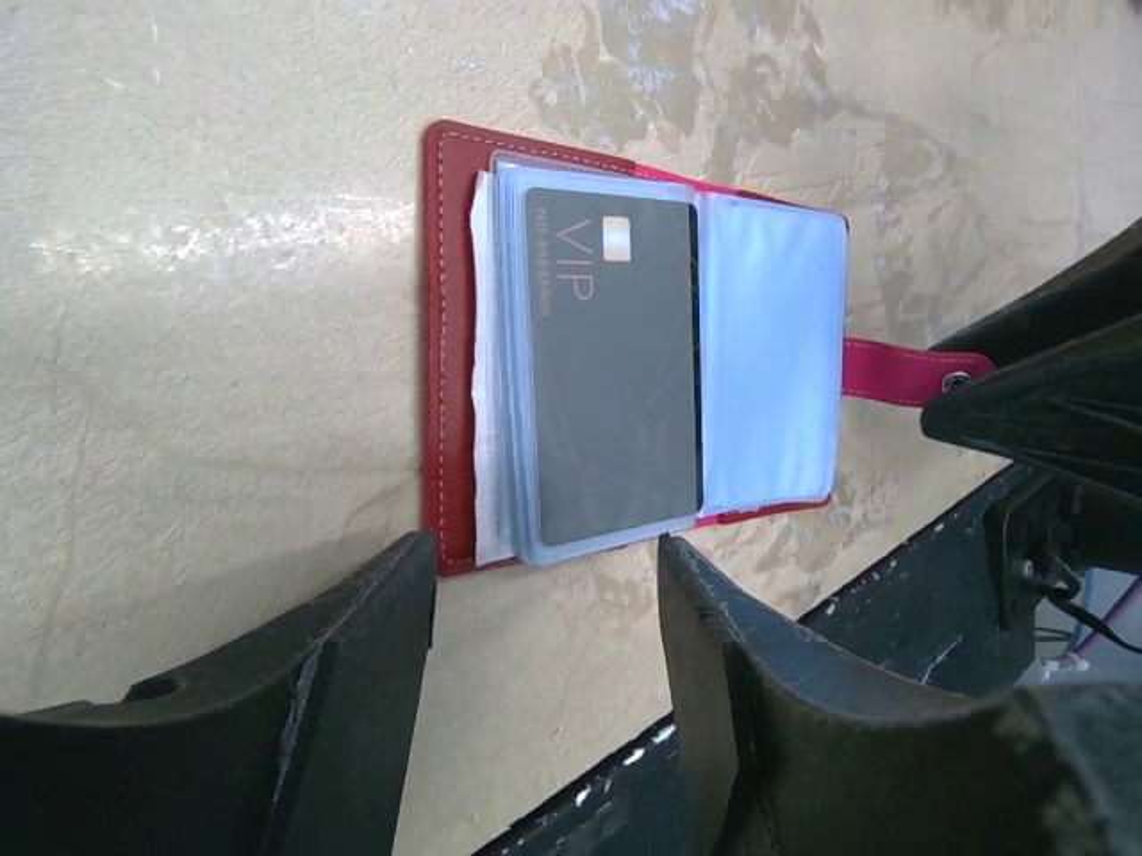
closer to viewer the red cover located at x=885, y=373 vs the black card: The black card
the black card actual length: 8.4 cm
